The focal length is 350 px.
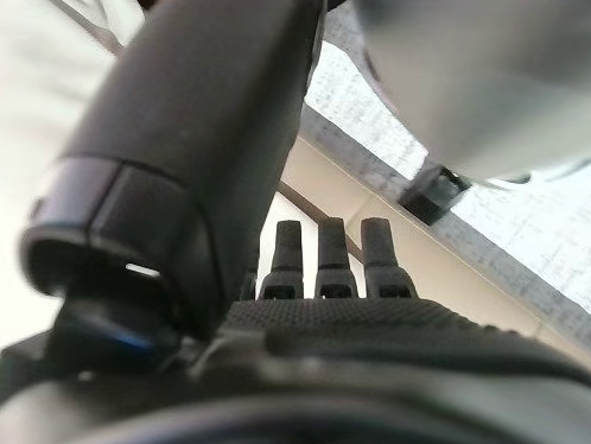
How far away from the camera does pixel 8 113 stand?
38.7cm

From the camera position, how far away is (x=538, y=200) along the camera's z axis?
55.1cm

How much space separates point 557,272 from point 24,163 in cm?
72.2

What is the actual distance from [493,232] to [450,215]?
0.07m

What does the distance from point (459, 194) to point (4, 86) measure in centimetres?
62.7

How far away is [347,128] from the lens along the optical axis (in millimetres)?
636

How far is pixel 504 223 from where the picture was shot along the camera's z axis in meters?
0.57

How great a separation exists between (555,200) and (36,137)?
692mm

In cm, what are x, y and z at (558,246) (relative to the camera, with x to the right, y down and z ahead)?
(38.8, 3.5, 55.4)

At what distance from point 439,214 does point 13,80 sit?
61.2 centimetres

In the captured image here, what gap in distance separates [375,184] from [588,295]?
348mm

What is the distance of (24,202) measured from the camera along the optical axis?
360 millimetres

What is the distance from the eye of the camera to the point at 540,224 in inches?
21.84

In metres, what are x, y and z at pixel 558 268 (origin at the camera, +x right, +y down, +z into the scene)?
(0.390, 0.069, 0.558)

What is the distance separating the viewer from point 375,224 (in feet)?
0.51

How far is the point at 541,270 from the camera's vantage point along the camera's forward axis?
56.4 centimetres

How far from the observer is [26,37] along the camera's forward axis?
42.6cm

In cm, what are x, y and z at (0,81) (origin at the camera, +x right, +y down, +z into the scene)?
(-34.4, -16.4, 39.6)
